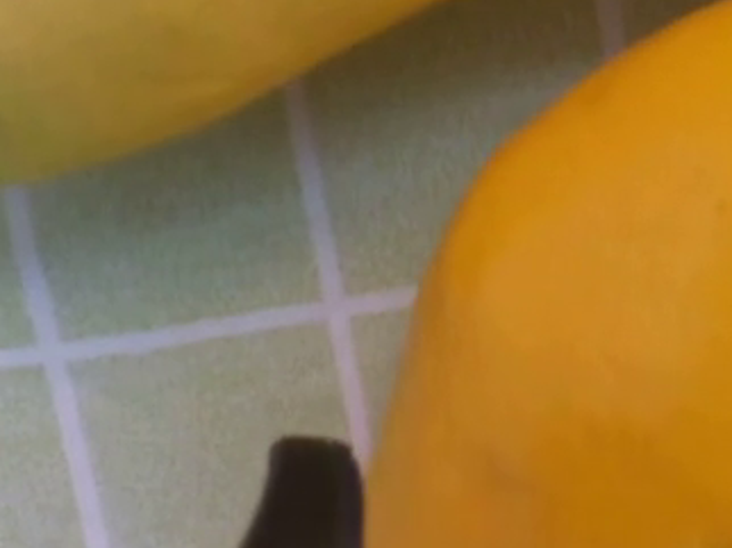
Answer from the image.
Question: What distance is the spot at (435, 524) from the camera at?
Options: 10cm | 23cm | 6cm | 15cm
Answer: 15cm

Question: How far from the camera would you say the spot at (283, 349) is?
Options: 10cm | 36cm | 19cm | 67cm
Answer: 19cm

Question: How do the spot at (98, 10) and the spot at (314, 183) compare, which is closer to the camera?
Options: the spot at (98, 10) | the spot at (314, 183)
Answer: the spot at (98, 10)

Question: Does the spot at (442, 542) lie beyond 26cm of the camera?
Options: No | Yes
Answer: No

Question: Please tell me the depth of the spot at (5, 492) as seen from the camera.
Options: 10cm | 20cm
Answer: 20cm

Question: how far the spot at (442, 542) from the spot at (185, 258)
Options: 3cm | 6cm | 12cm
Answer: 6cm

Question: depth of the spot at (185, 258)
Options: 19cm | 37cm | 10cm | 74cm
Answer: 19cm

